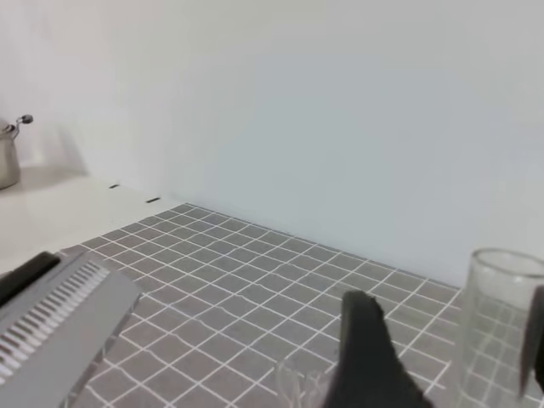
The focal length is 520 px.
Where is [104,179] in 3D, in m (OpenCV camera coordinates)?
(-0.378, -0.092, 1.240)

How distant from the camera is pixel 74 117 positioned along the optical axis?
124.1cm

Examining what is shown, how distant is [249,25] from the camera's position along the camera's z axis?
811 mm

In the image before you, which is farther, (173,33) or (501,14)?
(173,33)

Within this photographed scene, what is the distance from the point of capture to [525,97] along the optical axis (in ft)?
1.940

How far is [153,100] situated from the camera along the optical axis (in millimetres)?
1028

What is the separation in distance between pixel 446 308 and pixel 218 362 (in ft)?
1.010

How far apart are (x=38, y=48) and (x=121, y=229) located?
59.1 cm

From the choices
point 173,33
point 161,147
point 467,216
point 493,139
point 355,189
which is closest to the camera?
point 493,139

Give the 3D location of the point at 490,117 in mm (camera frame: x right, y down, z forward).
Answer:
(272, -121, 625)

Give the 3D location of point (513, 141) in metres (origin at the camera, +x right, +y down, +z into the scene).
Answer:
(0.296, -0.091, 0.616)

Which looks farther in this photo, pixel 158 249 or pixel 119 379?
pixel 158 249

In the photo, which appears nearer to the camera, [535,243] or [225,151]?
[535,243]

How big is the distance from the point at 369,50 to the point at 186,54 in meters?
0.366

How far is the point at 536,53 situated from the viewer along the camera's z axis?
1.869 feet

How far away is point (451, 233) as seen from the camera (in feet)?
2.322

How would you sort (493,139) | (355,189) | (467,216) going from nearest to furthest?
(493,139) < (467,216) < (355,189)

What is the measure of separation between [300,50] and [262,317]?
39.3 centimetres

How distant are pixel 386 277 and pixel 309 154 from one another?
0.738ft

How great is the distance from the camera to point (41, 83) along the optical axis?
1.291m

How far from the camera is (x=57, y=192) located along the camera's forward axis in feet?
3.803

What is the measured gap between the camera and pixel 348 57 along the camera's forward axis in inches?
28.33

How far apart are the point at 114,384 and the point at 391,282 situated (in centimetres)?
39.9
